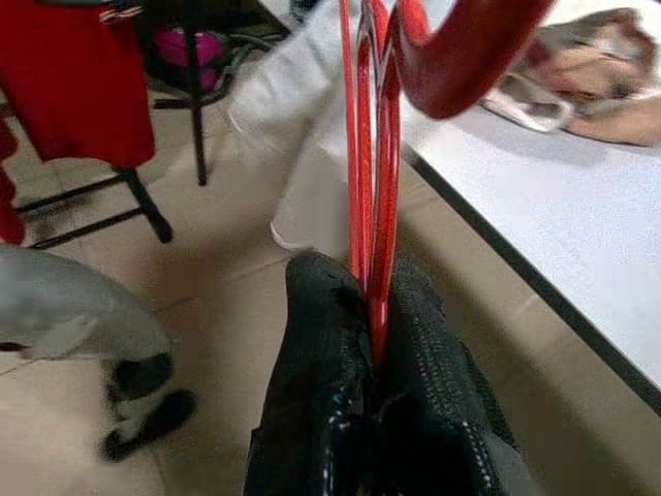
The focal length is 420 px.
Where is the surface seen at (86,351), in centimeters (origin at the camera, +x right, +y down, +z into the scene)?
(-29.5, 12.6, 50.1)

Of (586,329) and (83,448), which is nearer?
(586,329)

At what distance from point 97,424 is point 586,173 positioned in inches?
35.75

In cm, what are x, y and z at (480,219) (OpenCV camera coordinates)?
(10.4, -1.9, 29.2)

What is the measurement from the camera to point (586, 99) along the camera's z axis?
0.39m

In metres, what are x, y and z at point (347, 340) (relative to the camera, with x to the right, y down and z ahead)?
(0.002, 0.014, 0.061)

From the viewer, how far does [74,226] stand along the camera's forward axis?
1.06m

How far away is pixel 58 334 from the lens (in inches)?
18.15

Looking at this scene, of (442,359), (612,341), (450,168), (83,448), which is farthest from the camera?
(83,448)

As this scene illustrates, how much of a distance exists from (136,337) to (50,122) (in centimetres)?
55.9

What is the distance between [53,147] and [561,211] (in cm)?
98.1

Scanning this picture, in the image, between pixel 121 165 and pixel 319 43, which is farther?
pixel 121 165

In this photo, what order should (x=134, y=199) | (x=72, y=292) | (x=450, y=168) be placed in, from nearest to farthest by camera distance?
(x=450, y=168) → (x=72, y=292) → (x=134, y=199)

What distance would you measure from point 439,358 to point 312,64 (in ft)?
1.29

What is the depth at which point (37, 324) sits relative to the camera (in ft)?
1.45

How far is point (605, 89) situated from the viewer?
37.8cm

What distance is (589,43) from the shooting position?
358mm

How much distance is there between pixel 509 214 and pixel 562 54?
16.6 centimetres

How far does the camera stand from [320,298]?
6.9 cm

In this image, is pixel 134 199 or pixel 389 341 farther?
pixel 134 199

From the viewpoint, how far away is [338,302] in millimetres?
68

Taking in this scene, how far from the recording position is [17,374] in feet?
2.75
